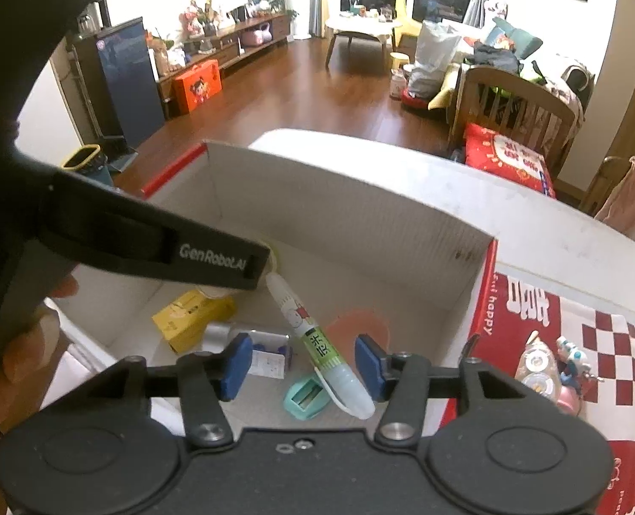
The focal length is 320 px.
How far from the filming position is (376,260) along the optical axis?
0.293 meters

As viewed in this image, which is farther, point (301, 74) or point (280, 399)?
point (301, 74)

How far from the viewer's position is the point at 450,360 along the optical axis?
0.186 m

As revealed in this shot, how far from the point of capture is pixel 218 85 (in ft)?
7.764

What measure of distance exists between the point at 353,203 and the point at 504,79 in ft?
3.525

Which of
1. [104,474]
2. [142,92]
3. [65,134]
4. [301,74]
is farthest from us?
[301,74]

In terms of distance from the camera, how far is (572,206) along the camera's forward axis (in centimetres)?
158.3

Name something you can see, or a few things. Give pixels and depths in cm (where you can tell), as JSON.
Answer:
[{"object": "small purple-printed packet", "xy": [269, 360], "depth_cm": 22.6}, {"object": "yellow carton", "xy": [193, 317], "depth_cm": 25.0}, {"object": "teal pencil sharpener", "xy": [307, 400], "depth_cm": 22.3}, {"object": "cardboard box", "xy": [354, 198], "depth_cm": 25.9}, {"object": "red-and-white checked lid", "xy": [610, 360]}]

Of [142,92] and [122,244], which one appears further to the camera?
[142,92]

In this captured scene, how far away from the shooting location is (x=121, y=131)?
1.667 metres

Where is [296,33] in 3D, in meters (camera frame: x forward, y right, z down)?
(3.634, -0.260, -3.147)

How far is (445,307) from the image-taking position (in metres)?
0.287

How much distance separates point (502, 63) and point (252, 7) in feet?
9.635

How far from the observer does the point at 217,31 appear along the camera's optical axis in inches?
94.48

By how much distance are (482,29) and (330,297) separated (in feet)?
14.383

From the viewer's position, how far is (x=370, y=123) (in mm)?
2048

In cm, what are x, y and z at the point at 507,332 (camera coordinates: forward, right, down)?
(27.9, 19.7, 7.5)

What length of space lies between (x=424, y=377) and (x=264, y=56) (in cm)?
390.5
